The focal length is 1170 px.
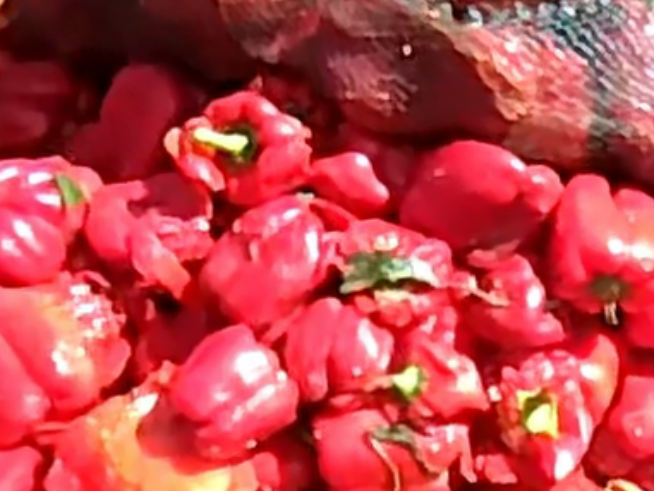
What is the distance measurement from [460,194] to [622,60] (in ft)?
0.422

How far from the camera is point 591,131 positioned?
2.297ft

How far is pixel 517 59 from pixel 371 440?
9.56 inches

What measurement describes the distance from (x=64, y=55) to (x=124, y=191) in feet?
0.996

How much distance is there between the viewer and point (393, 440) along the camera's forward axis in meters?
0.702

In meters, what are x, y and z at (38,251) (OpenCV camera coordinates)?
(-0.176, 0.003, 0.792)

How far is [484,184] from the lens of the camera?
27.52 inches

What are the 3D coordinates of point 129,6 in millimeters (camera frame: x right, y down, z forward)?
(-140, -176, 904)

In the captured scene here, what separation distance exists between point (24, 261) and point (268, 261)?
0.528 feet

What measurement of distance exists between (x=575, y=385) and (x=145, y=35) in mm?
420

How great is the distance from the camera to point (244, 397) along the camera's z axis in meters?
0.680

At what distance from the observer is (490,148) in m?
0.702

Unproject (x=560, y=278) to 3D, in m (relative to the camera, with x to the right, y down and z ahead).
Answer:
(0.140, 0.020, 0.693)

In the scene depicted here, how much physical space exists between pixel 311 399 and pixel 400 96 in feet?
0.626

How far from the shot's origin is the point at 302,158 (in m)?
0.736

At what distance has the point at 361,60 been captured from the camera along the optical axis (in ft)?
2.397

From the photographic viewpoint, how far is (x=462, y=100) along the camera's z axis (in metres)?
0.712

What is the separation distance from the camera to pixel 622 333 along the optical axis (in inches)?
29.50
